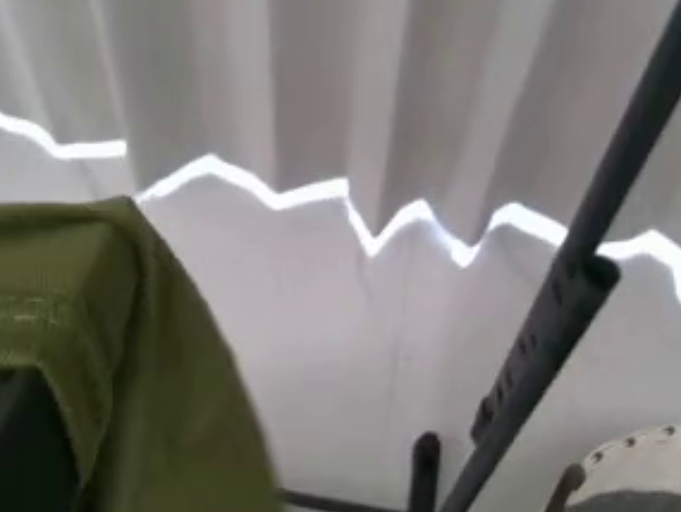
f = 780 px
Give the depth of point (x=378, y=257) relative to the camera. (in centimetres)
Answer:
Maybe 134.8 centimetres.
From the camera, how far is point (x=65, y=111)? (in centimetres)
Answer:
Looks like 136.5 centimetres.
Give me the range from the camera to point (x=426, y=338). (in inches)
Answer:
It's roughly 49.7 inches from the lens.
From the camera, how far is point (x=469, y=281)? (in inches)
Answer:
Close to 52.4 inches.
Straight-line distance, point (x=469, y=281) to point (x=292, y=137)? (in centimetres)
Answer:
They're about 38.8 centimetres apart.
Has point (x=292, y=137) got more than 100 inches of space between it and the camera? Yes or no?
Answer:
No.
